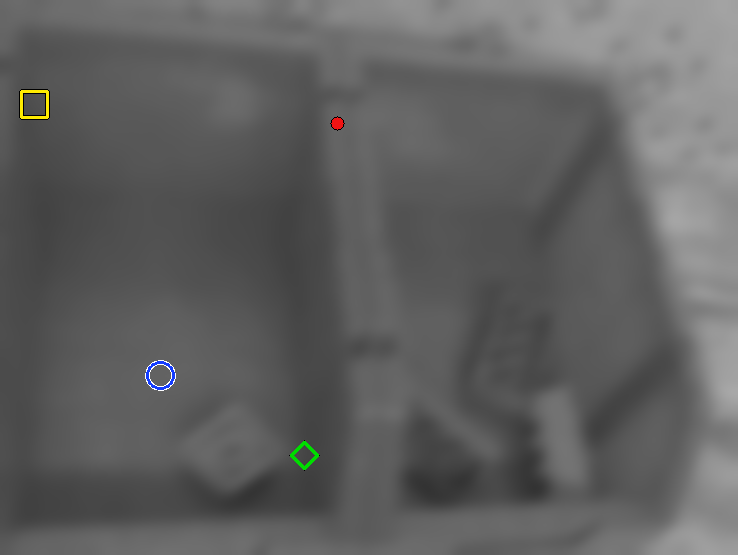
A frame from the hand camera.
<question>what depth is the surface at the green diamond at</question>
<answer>45.0 cm.</answer>
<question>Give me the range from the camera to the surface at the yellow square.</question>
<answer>45.7 cm.</answer>
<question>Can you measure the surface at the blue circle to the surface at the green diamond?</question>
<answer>8.3 cm.</answer>
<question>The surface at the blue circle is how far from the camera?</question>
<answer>46.8 cm.</answer>
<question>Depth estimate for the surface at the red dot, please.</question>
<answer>43.7 cm.</answer>
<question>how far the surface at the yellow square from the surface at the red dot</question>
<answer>14.4 cm.</answer>
